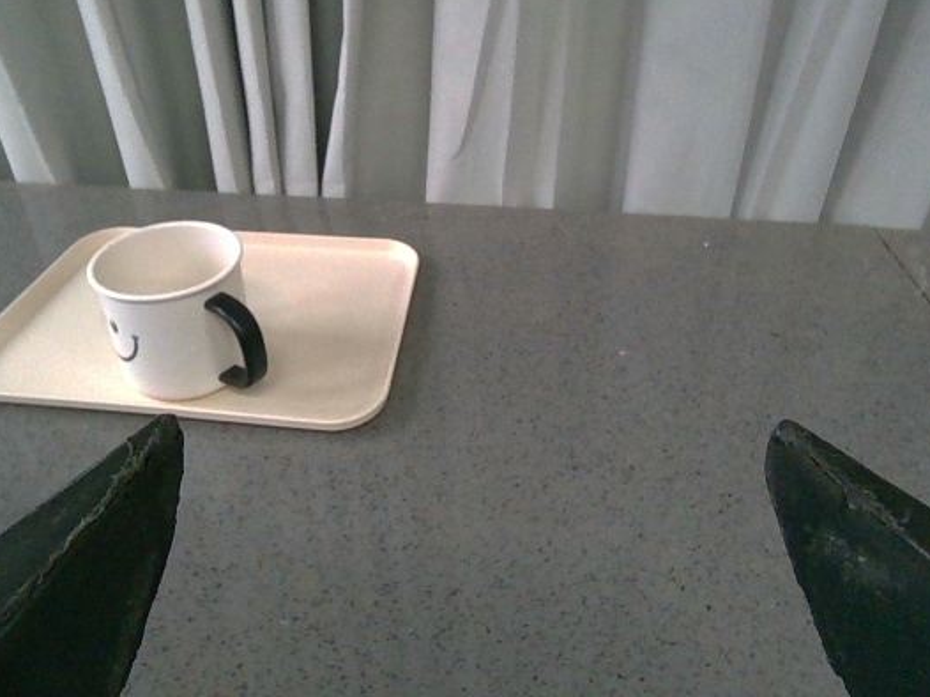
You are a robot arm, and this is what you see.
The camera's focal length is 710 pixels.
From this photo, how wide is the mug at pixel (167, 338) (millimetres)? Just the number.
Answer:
86
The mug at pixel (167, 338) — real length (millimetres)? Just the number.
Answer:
120
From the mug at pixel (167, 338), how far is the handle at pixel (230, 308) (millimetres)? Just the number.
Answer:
45
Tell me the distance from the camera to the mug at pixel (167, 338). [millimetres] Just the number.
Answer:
432
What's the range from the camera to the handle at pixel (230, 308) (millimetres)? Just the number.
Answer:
428
